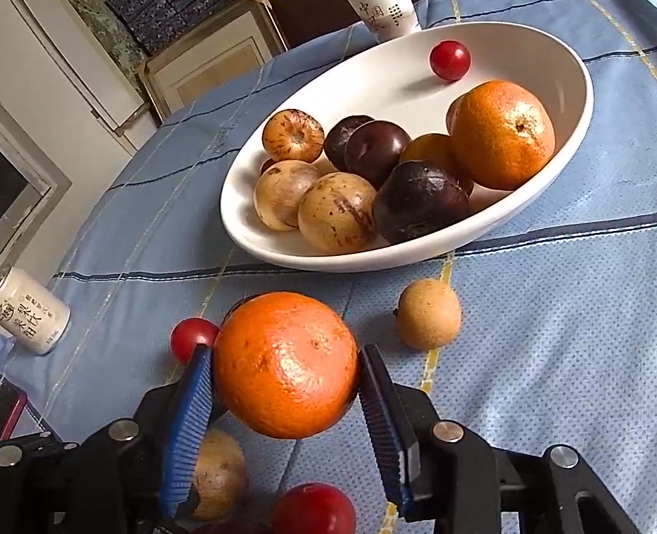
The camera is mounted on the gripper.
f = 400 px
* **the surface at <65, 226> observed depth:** 121.0 centimetres
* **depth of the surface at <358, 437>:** 15.6 centimetres
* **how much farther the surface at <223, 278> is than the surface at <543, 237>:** 10.0 centimetres
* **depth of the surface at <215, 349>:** 11.4 centimetres
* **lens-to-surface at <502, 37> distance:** 24.9 centimetres
